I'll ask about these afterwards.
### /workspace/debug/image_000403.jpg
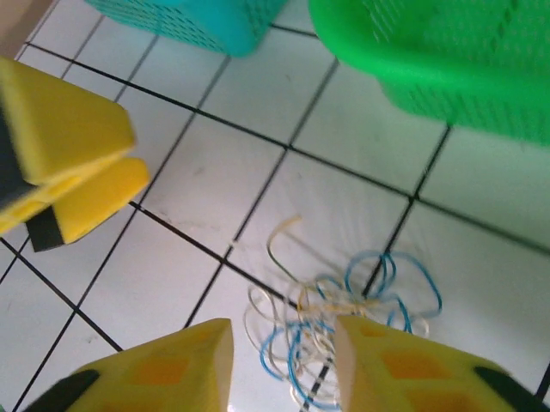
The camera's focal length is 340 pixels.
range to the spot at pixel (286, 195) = 25cm
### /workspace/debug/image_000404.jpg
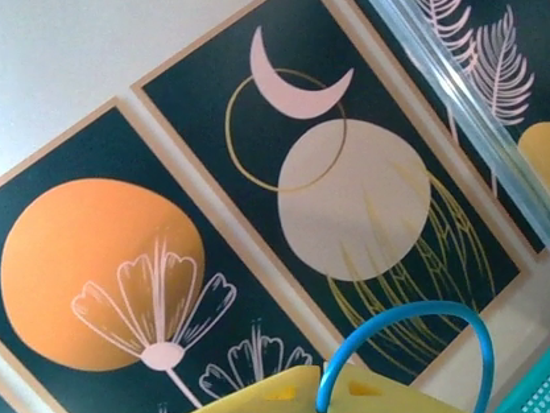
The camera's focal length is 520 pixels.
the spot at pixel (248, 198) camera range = 77cm
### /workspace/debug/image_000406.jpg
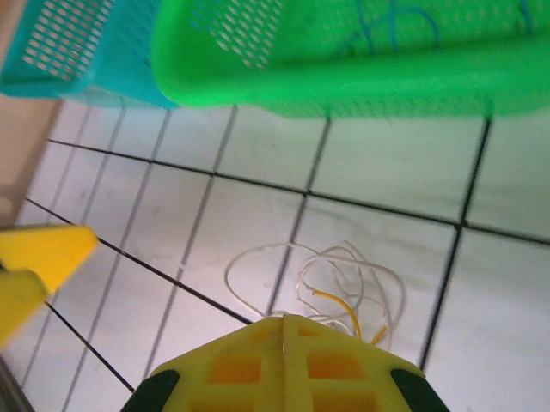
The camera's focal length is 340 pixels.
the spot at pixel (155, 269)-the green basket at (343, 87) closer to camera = the green basket at (343, 87)
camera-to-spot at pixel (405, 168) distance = 21cm
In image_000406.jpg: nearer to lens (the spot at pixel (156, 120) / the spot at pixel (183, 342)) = the spot at pixel (183, 342)
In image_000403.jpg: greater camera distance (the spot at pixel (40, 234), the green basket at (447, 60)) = the spot at pixel (40, 234)
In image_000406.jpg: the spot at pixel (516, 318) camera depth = 16cm
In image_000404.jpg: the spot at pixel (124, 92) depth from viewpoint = 74cm
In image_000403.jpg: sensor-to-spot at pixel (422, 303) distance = 20cm
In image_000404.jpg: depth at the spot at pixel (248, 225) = 77cm
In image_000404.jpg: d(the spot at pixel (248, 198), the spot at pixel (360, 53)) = 29cm
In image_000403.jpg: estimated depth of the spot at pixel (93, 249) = 30cm
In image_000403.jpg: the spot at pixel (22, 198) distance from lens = 9cm
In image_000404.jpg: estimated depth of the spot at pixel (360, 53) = 82cm
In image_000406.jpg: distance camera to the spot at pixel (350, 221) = 22cm
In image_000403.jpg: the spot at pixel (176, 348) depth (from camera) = 7cm
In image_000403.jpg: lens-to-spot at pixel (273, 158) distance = 27cm
